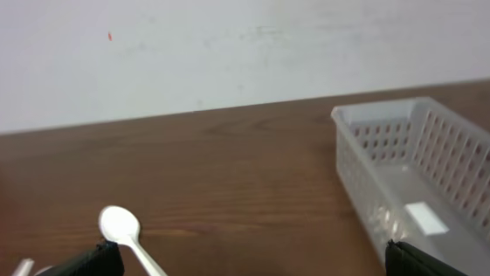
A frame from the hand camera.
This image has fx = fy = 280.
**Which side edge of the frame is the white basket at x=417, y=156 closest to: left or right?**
right

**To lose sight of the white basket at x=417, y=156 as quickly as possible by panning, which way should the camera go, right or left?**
left

